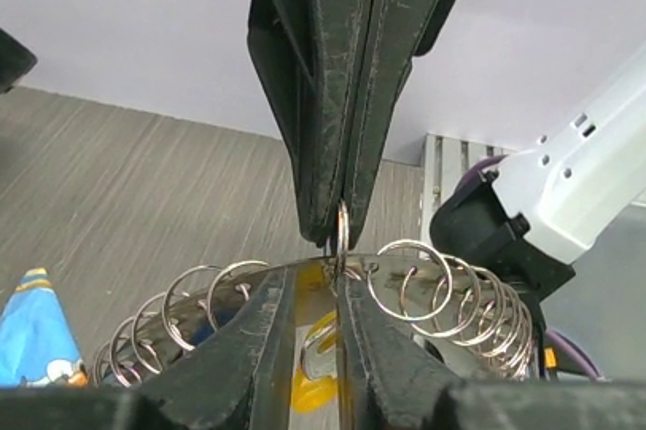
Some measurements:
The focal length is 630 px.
How far is the blue cloth at (29, 351) displaced sideways from the gripper fingers in centimeters? A rough figure will do.
For the blue cloth at (29, 351): 20 cm to the left.

The blue cloth at (29, 351): still ahead of the fingertips after they advance 5 cm in the direction they face?
yep

